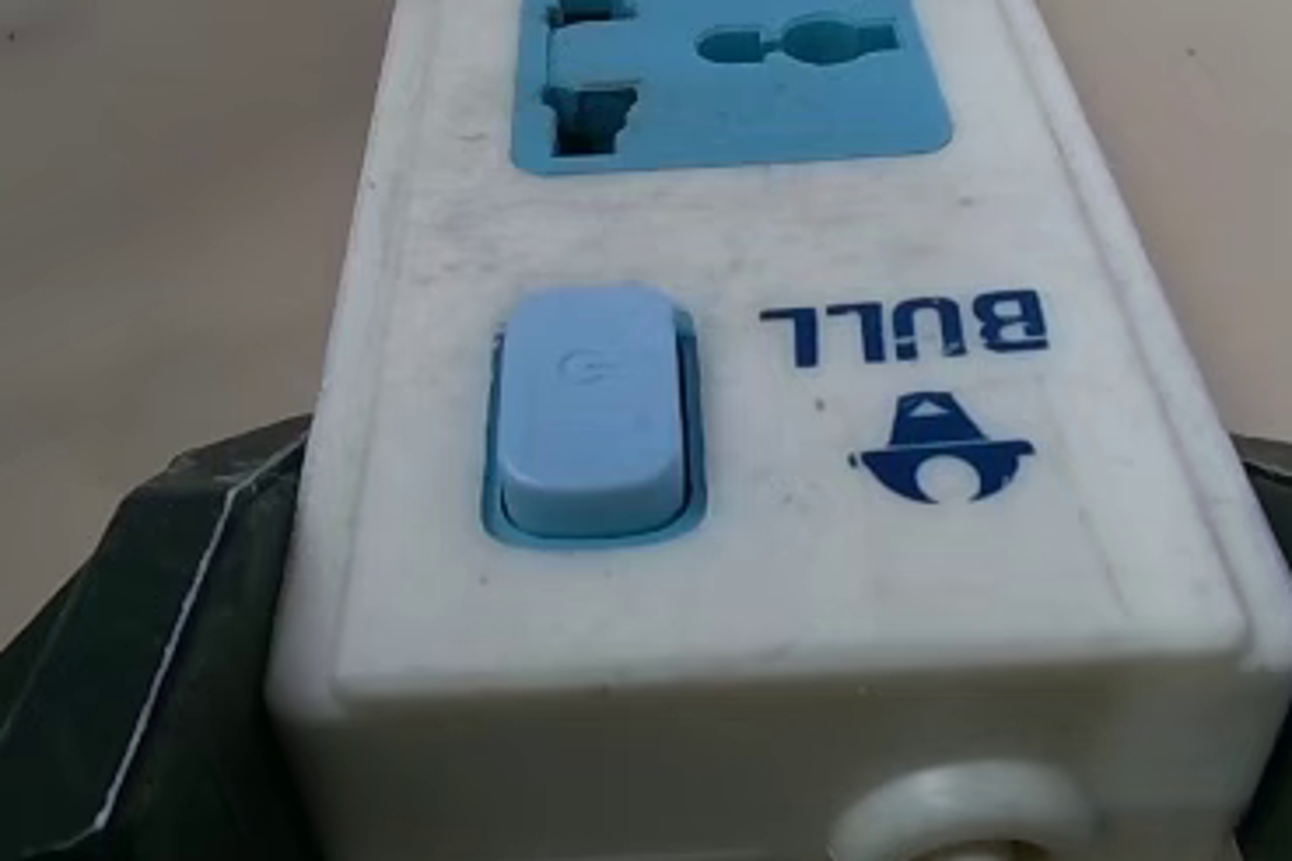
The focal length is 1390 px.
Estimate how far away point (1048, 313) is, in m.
0.085
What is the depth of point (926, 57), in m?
0.106
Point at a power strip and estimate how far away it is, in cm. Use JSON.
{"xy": [779, 544], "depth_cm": 7.3}
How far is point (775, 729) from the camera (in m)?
0.071
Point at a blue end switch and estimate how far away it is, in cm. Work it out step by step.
Position in the image: (593, 404)
Opposite edges: (495, 413), (684, 413)
Size in the image = 684 − 495 = 189 px
True size ≈ 1.0 cm
Distance from the camera = focal length × true size ÷ size in the image = 1390 × 1.0 ÷ 189 = 7.4 cm
